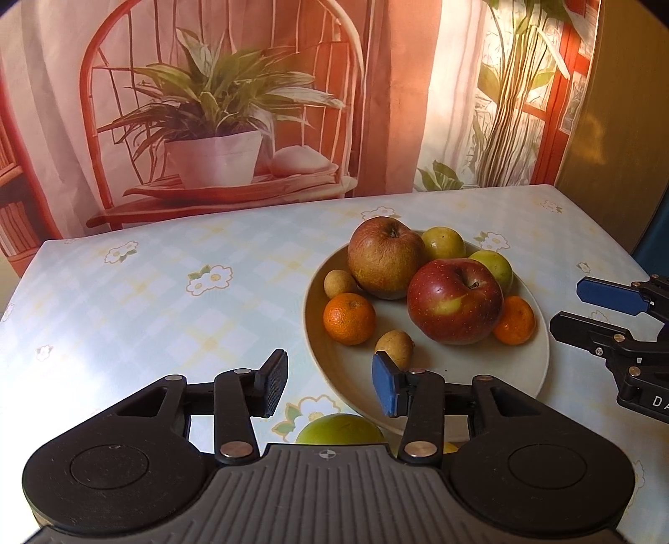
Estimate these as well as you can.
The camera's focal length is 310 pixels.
> What's the range from the camera to the plate at (x=540, y=368)?
A) 38.9 centimetres B) 18.5 centimetres
B)
> What's the range from the camera to the spot at pixel (x=358, y=242)?
A) 15.6 centimetres B) 23.5 centimetres C) 35.5 centimetres
B)
> What's the range from the camera to the spot at pixel (x=392, y=175)?
A) 50.8 centimetres B) 181.3 centimetres C) 96.0 centimetres D) 26.9 centimetres
A)
> What's the range from the camera to the spot at pixel (x=138, y=155)?
A) 36.9 centimetres B) 58.3 centimetres
A)
> What's the range from the camera to the spot at pixel (x=225, y=207)?
A) 45.8 centimetres B) 23.2 centimetres C) 16.5 centimetres D) 32.6 centimetres
A)
> What's the range from the camera to the tablecloth at (x=126, y=301)?
A) 43.9 centimetres B) 25.4 centimetres
B)
> Judging from the image, how far is the tablecloth at (x=126, y=301) from the plate at (x=540, y=368)?
A) 35.8 centimetres B) 61.7 centimetres
A)
